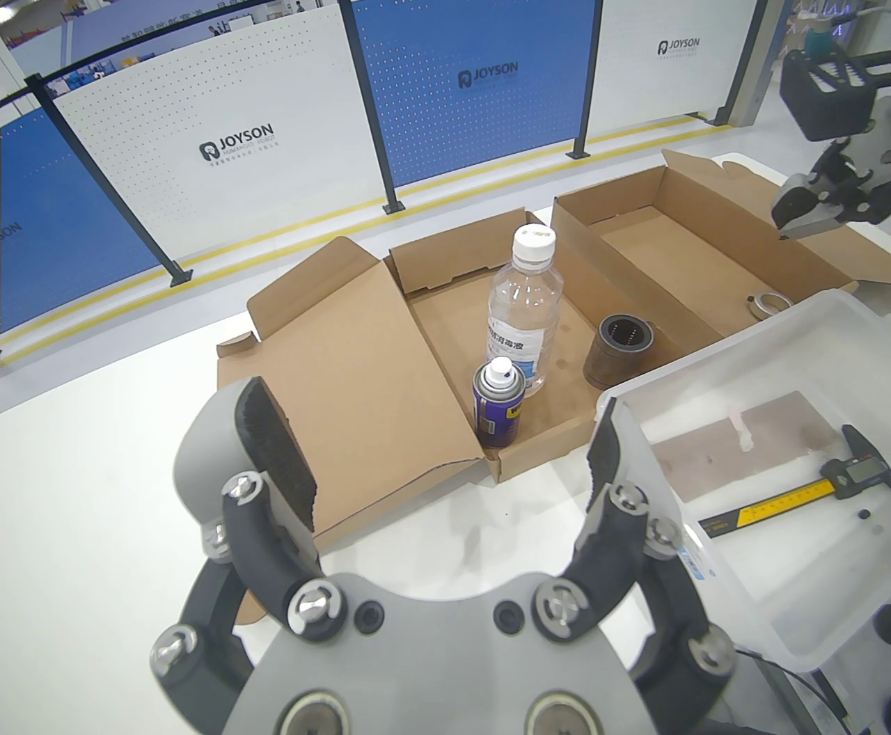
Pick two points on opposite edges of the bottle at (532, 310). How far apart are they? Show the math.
Actual size: about 5.9 cm
Edges: (489, 304), (558, 314)
Size in pixels = sqrt((558 - 489)^2 + (314 - 304)^2) = 70 px
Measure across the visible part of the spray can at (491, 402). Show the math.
Actual size: about 3.8 cm
Edges: (475, 402), (521, 402)
Size in pixels = 521 - 475 = 46 px
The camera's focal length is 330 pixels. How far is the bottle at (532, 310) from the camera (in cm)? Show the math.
Depth = focal length * actual size / size in pixels = 330 * 5.9 / 70 = 27.8 cm
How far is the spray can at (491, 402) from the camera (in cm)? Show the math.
Depth = focal length * actual size / size in pixels = 330 * 3.8 / 46 = 27.3 cm
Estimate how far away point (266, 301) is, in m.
0.436
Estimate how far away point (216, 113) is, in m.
1.607
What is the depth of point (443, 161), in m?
2.207
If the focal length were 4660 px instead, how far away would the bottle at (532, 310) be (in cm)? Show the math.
Depth = focal length * actual size / size in pixels = 4660 * 5.9 / 70 = 392.8 cm
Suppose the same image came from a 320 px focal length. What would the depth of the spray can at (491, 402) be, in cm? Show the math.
Depth = focal length * actual size / size in pixels = 320 * 3.8 / 46 = 26.4 cm
